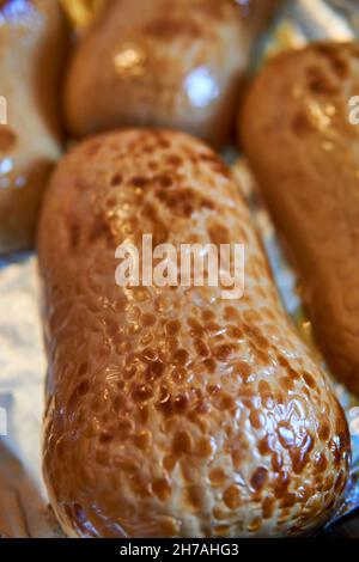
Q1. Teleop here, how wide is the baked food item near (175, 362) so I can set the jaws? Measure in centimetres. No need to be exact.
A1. 9

